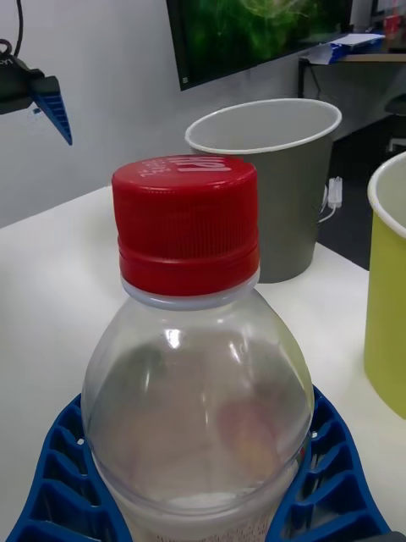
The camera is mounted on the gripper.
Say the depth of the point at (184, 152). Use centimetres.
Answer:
201.0 cm.
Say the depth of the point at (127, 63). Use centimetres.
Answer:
159.0 cm.
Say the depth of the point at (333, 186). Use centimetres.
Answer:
211.0 cm.
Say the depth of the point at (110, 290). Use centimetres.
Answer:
60.0 cm.
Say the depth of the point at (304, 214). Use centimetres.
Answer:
45.9 cm.
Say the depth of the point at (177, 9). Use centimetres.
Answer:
128.5 cm.
